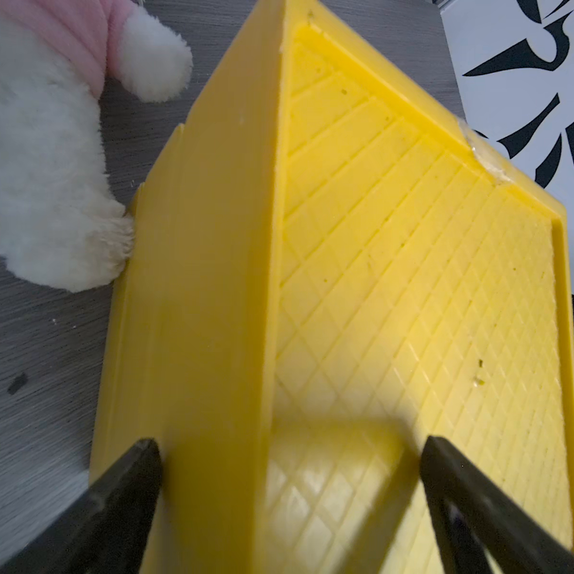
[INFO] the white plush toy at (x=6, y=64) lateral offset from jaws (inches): 6 left
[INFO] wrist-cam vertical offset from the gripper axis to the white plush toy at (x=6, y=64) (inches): 4 up
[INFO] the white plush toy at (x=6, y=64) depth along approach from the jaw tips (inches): 5
